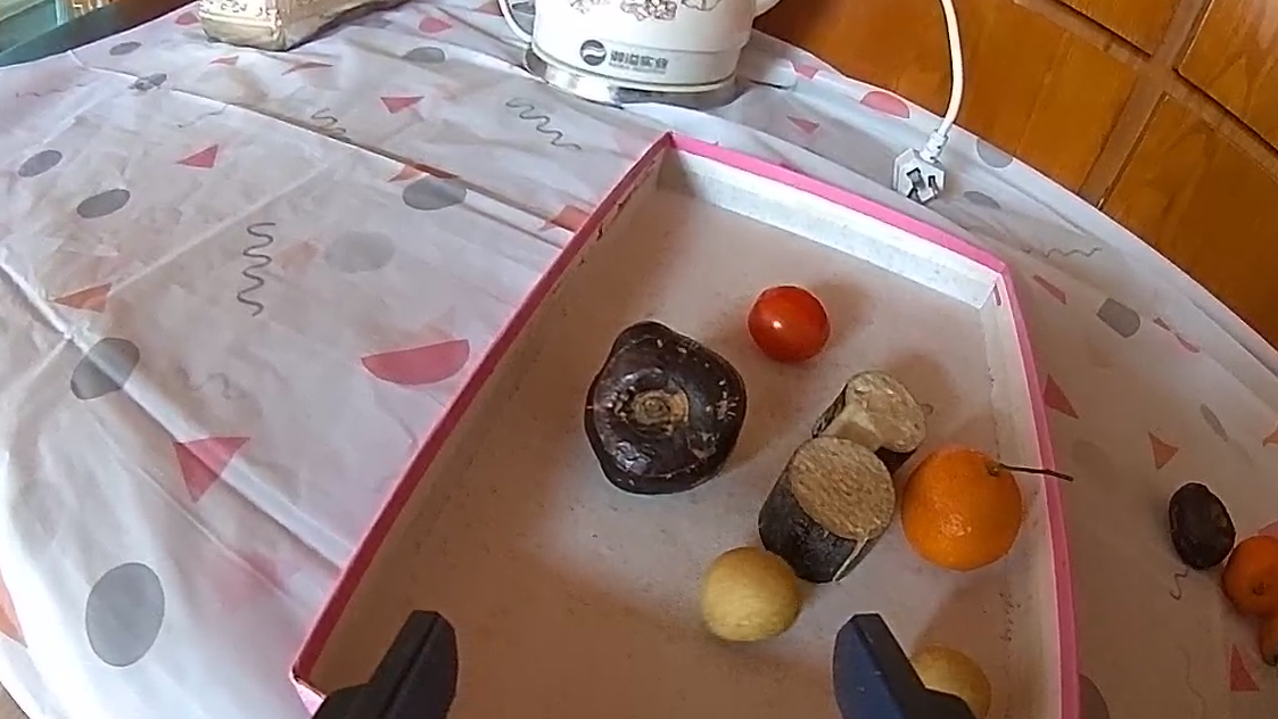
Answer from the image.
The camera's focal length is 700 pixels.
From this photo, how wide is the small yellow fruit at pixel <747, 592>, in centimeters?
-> 2.6 centimetres
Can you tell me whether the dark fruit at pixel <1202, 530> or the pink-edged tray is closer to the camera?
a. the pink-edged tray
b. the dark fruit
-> a
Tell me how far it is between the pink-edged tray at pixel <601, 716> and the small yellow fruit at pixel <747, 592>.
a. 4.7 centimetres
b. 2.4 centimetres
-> a
